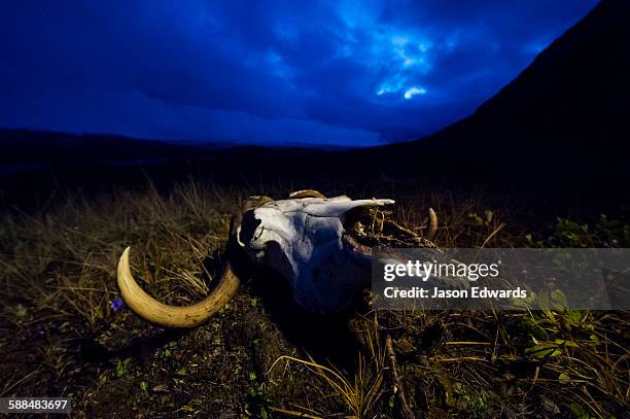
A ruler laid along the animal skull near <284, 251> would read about twenty-three inches.
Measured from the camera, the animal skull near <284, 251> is twenty-three inches away.
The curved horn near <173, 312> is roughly eight inches across.
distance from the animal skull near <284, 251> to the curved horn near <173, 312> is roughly nine inches
